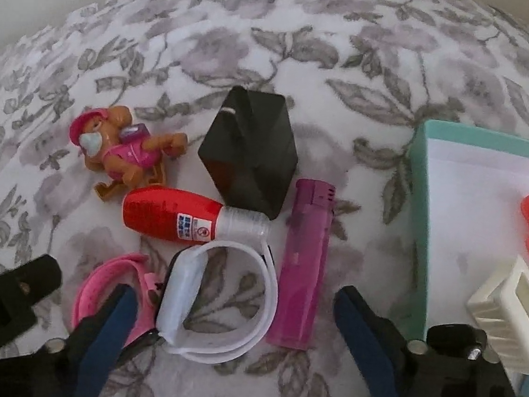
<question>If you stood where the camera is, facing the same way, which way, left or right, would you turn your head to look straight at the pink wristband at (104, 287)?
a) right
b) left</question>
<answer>b</answer>
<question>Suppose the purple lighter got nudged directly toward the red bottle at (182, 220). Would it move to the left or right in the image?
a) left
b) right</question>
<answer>a</answer>
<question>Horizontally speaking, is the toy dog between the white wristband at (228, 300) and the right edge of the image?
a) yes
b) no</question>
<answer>b</answer>
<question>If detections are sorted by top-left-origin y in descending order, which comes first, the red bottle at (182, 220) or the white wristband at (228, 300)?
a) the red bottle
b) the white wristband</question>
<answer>b</answer>
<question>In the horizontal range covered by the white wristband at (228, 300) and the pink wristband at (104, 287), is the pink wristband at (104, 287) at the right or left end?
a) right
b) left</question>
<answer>b</answer>
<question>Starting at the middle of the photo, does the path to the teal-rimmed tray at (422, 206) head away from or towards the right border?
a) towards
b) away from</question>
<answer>a</answer>
